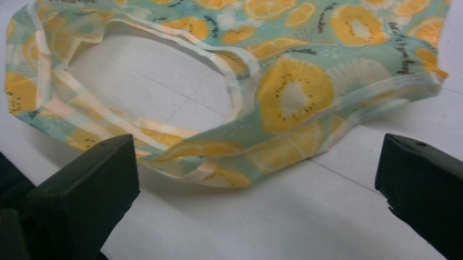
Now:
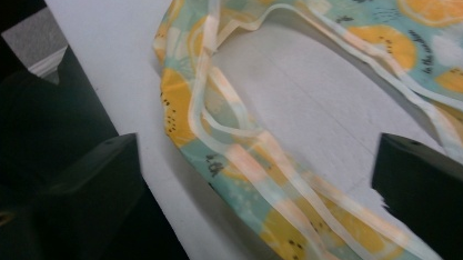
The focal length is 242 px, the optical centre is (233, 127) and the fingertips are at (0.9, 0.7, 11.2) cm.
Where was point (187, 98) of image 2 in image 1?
[32, 89]
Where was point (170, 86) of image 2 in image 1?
[14, 83]
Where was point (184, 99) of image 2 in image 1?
[30, 90]
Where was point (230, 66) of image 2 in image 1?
[82, 70]
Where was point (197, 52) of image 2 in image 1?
[35, 58]
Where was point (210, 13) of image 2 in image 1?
[37, 29]
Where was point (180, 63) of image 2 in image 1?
[19, 66]
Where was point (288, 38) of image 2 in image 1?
[124, 41]
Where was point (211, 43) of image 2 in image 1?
[45, 49]
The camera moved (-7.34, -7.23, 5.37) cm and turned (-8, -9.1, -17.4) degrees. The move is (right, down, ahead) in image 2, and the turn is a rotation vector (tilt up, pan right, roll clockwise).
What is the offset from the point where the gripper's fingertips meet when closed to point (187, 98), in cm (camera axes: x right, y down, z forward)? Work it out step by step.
In image 1: (32, 89)
Lens distortion: small
Corrected for the turn = (32, 89) rotated by (8, 9.1, 17.4) degrees = (105, 10)
Parallax in y = 10 - 98 = -88 px
Pixels from centre = 10 - 127 = -117 px
Depth = (focal length × move down - pixels from centre × move ahead) / parallax = (242 × (-7.23) - (-117) × 5.37) / (-88) = (-1749.66 - (-628.29)) / (-88) = -1121.37 / (-88) = 12.7 cm
Right of the camera = (x - centre x) × depth / focal length = (187 - 233) × 12.7 / 242 = -2.4 cm
Down from the camera = (y - centre y) × depth / focal length = (98 - 127) × 12.7 / 242 = -1.5 cm
From the fingertips = (right, down, depth) - fingertips = (-2.4, -1.5, 12.7) - (0.9, 0.7, 11.2) = (-3.3, -2.2, 1.5) cm
Would the fingertips close on that exact spot? no
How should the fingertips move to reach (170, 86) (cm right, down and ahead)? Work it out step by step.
In image 1: (14, 83)
Lens distortion: small
Corrected for the turn = (14, 83) rotated by (8, 9.1, 17.4) degrees = (92, 0)
Parallax in y = 0 - 86 = -86 px
Pixels from centre = 0 - 127 = -127 px
Depth = (focal length × move down - pixels from centre × move ahead) / parallax = (242 × (-7.23) - (-127) × 5.37) / (-86) = (-1749.66 - (-681.99)) / (-86) = -1067.67 / (-86) = 12.4 cm
Right of the camera = (x - centre x) × depth / focal length = (170 - 233) × 12.4 / 242 = -3.2 cm
Down from the camera = (y - centre y) × depth / focal length = (86 - 127) × 12.4 / 242 = -2.1 cm
From the fingertips = (right, down, depth) - fingertips = (-3.2, -2.1, 12.4) - (0.9, 0.7, 11.2) = (-4.1, -2.8, 1.2) cm
Would the fingertips close on that exact spot? no
